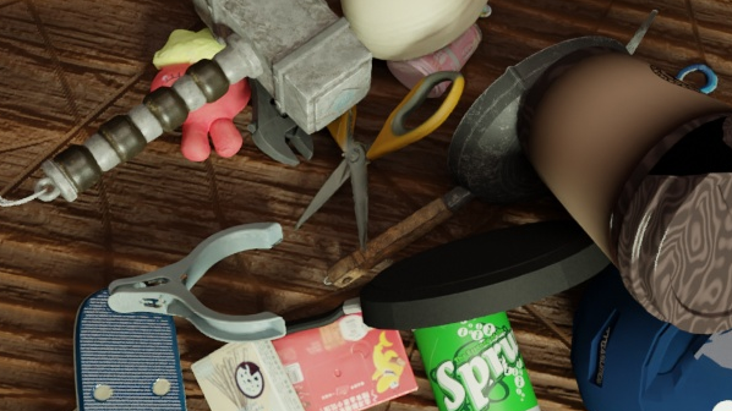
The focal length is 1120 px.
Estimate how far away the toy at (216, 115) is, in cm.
105.4
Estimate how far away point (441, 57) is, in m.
1.069
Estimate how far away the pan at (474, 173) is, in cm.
104.2
